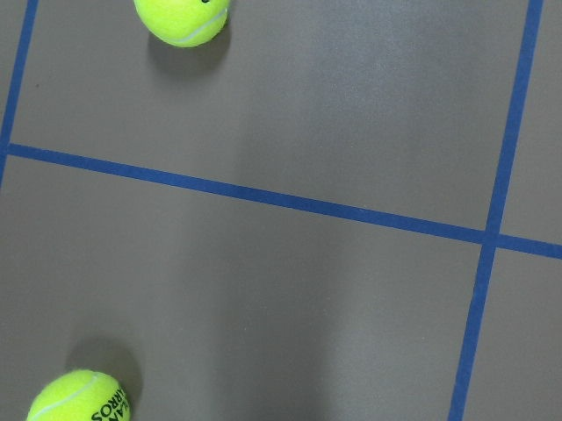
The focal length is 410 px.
What's the as-the-crow-flies distance from point column 493, row 82 to point column 25, row 248 (centimetres)? Round it.
Answer: 40 cm
Report the depth value at point column 340, row 91. (in centimetres) Round it.
Answer: 32 cm
Tell me the distance from the camera to point column 532, row 251. (in centimetres) Round it.
Answer: 30 cm
How far off is point column 532, row 251 from point column 6, row 246 (centimetres)? Round it.
Answer: 42 cm
Find the depth of point column 493, row 82. (in centimetres) Round it.
Answer: 30 cm
